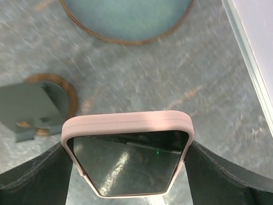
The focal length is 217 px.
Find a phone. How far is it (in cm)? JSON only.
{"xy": [127, 150], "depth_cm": 12.8}
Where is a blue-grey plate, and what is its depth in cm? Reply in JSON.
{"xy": [125, 6], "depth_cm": 33.4}
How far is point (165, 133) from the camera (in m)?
0.111
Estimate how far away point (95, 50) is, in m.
0.335
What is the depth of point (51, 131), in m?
0.281
